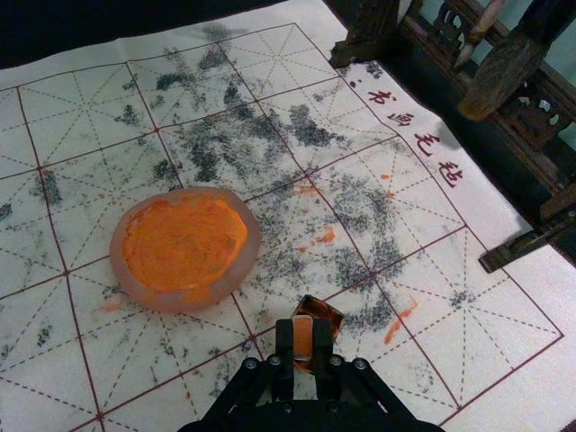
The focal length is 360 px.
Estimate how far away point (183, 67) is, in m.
0.362
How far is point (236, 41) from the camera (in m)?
0.390
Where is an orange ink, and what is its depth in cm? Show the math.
Pixel: (181, 247)
Endpoints: (148, 287), (213, 196)
Apparent size = √((213 − 148)² + (287 − 196)²) = 112 px
True size ≈ 7.9 cm
Distance from the camera = focal length × true size ÷ apparent size = 360 × 7.9 ÷ 112 = 25.4 cm
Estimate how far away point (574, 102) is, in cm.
22.6
